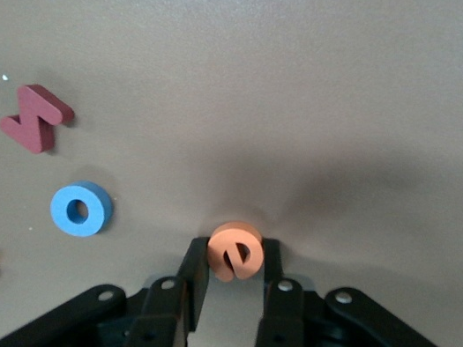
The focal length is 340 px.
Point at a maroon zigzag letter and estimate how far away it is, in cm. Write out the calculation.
Location: (35, 119)
Endpoints: (18, 142), (52, 94)
Size in pixels = √((52 − 18)² + (142 − 94)²) = 59 px
Actual size ≈ 2.6 cm
Distance = focal length × actual size / size in pixels = 340 × 2.6 / 59 = 15.0 cm
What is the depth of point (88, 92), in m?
0.150
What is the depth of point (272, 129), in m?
0.148
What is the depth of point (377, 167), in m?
0.148
